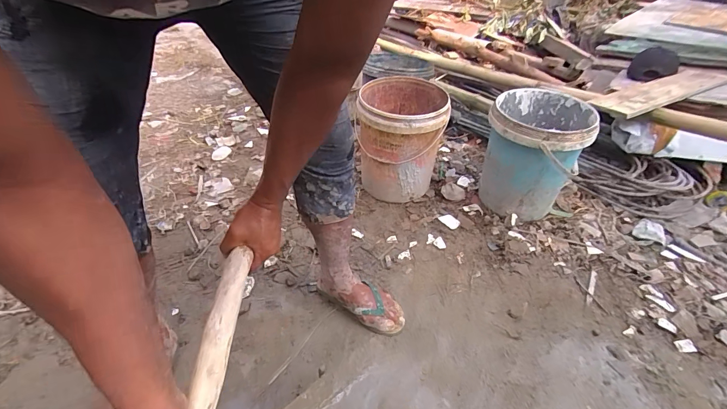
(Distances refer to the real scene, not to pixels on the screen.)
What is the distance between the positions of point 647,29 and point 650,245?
139.7 centimetres

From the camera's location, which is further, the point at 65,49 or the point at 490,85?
the point at 490,85

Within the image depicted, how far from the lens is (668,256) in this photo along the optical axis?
1.095 metres

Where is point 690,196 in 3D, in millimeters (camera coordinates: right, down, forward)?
(1168, -30, 1271)

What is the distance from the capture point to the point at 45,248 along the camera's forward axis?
0.923ft

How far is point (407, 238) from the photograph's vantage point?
1.164 metres

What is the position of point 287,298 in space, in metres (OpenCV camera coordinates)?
(-0.208, 0.258, 0.978)

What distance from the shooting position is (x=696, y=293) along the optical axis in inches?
39.08

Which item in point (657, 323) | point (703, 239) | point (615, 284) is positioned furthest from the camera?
point (703, 239)

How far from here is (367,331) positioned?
885mm

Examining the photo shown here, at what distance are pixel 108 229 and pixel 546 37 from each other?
8.697 feet

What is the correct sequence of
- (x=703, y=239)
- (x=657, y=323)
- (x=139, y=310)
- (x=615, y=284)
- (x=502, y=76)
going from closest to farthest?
(x=139, y=310), (x=657, y=323), (x=615, y=284), (x=703, y=239), (x=502, y=76)

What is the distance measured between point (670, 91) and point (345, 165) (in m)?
1.426

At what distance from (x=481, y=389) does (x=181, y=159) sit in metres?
1.415

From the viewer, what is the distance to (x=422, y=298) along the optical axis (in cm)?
97.1

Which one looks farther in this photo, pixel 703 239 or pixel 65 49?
pixel 703 239

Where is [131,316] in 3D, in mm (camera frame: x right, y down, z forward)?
(-210, 101, 321)

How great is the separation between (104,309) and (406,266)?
844mm

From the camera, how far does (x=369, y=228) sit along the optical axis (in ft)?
3.972

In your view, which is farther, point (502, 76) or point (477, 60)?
point (477, 60)

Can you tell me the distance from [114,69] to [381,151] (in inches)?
30.92

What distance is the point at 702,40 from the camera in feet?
5.379

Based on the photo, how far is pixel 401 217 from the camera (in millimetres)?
1252
